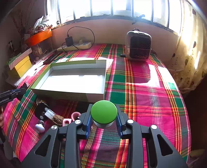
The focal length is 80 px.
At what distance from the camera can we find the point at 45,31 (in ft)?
1.243

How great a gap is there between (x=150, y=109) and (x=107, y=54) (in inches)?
12.52

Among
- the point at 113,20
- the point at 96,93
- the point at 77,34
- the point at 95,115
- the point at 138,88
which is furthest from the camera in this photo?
the point at 77,34

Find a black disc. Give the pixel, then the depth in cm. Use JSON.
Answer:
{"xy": [41, 111], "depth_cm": 14.9}

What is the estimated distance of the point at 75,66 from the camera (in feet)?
0.950

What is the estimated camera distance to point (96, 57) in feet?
1.156

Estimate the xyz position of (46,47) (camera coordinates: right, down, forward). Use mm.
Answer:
(-485, -339, 486)

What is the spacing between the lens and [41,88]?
0.753 ft

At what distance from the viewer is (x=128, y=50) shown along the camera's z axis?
0.296 meters

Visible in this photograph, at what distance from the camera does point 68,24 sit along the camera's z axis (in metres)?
0.441

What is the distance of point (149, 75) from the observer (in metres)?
0.255

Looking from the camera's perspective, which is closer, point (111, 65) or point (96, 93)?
point (96, 93)

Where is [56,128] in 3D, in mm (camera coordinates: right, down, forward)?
(-48, 43, 64)

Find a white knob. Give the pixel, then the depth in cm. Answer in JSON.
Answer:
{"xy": [39, 127], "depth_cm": 12.0}

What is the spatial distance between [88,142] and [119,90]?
15.1cm

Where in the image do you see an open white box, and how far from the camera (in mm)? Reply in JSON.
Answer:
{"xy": [67, 94], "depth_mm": 177}

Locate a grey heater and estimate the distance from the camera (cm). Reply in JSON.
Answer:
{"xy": [138, 45], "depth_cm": 26.8}

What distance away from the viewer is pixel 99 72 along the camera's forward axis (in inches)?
10.59

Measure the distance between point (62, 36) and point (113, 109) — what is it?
27.97 inches

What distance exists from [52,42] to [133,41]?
2.230 feet

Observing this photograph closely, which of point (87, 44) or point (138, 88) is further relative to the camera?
point (87, 44)
